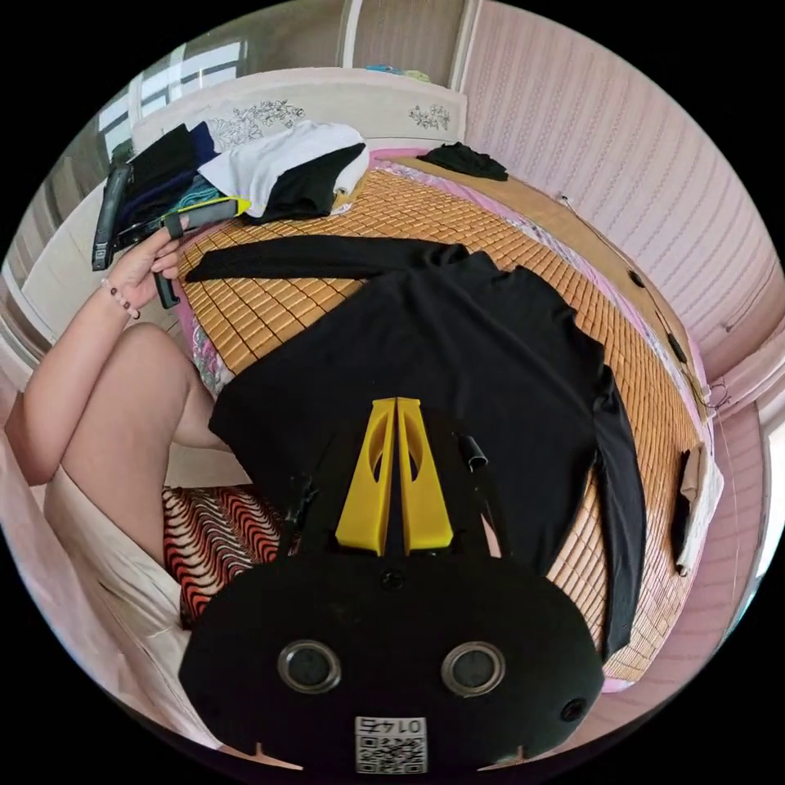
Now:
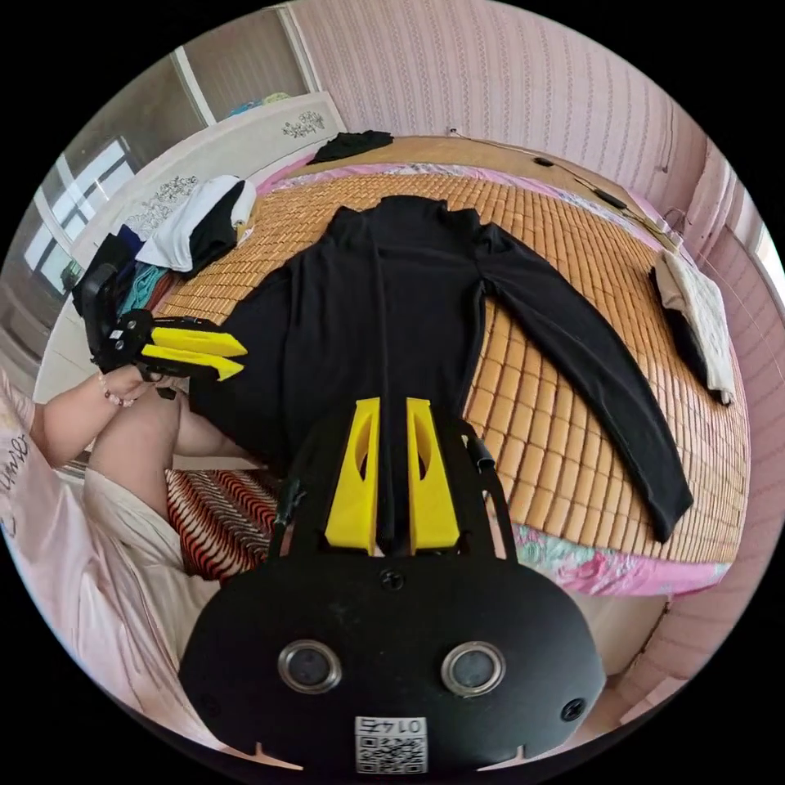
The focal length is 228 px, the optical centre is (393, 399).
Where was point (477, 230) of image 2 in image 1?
[600, 375]
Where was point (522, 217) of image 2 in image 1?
[623, 361]
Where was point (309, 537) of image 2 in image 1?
on the gripper
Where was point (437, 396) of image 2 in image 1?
[536, 561]
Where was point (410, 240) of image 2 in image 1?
[544, 351]
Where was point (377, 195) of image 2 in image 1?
[503, 249]
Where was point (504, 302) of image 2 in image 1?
[600, 475]
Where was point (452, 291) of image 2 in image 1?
[571, 447]
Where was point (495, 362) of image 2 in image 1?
[579, 537]
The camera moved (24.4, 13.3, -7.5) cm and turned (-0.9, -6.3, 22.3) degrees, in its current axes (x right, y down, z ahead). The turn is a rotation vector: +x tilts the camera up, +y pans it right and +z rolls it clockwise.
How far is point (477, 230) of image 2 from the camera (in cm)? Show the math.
Match in image 1: (600, 375)
Lens distortion: too large to triangulate
Estimated depth ≈ 40.7 cm
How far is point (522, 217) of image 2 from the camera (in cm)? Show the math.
Match in image 1: (623, 361)
Lens distortion: too large to triangulate
Estimated depth ≈ 43.6 cm
